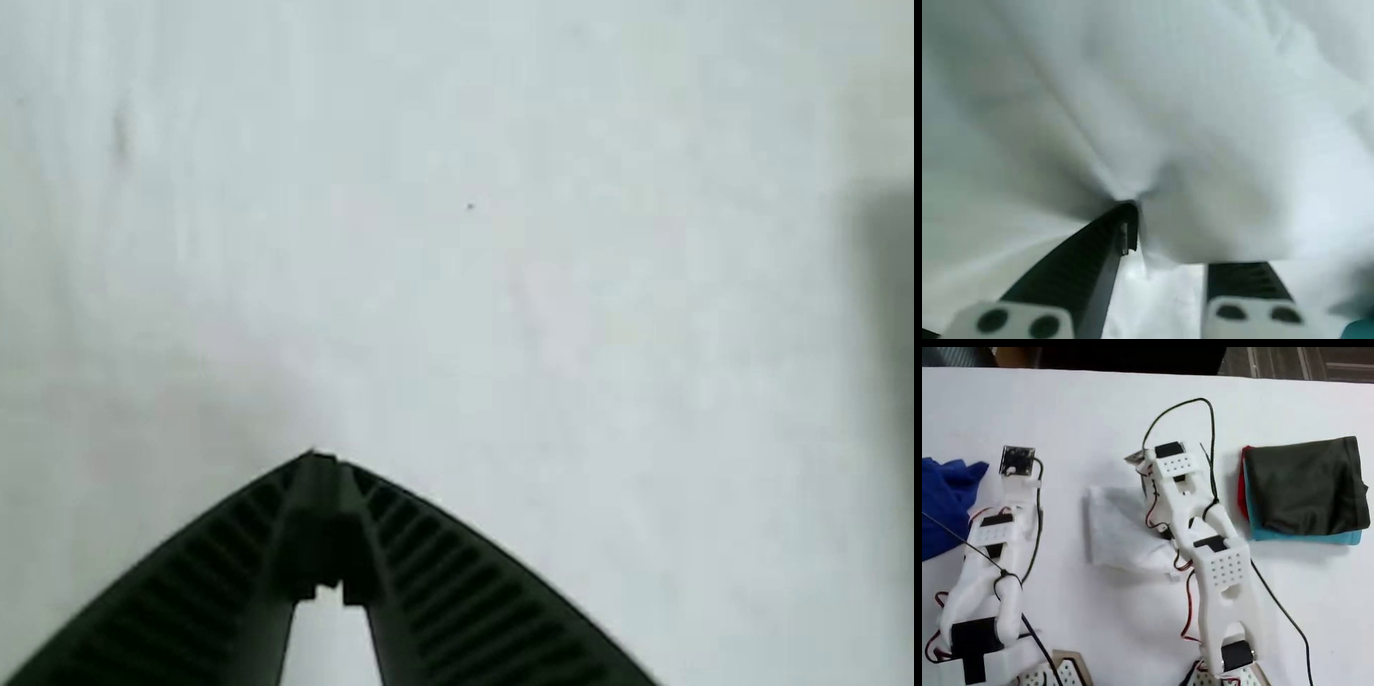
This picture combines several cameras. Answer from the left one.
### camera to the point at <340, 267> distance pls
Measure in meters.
0.150 m from the camera.

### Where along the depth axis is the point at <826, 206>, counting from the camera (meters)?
0.149 m, roughly.

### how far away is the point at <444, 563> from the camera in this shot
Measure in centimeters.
10.1 cm from the camera.

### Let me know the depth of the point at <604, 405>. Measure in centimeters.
About 14.7 cm from the camera.

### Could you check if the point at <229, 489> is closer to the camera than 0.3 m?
yes

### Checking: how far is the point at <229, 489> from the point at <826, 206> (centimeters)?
I get 10.6 cm.

